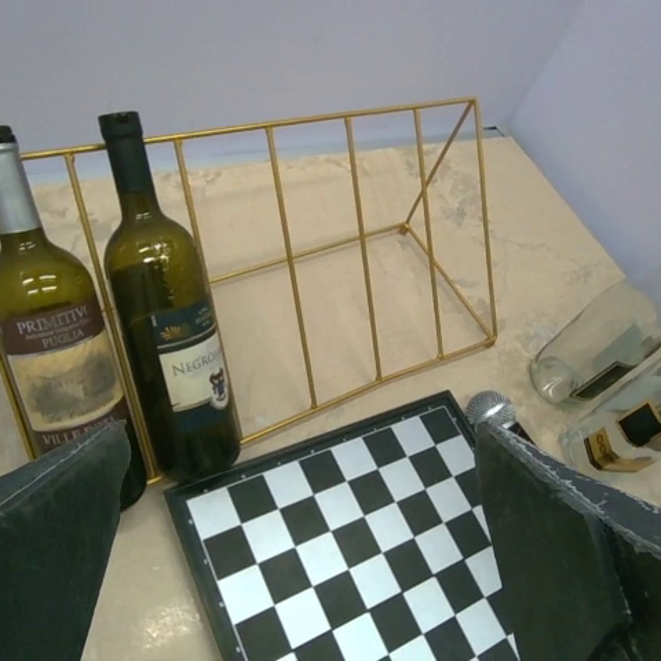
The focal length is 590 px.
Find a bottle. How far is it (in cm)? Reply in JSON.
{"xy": [154, 271], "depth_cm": 43.5}
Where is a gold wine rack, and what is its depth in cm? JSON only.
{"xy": [402, 227], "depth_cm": 79.8}
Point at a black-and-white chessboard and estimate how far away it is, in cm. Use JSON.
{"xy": [333, 533], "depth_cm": 52.2}
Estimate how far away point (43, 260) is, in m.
0.40
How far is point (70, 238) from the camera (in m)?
0.64
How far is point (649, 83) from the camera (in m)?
0.82
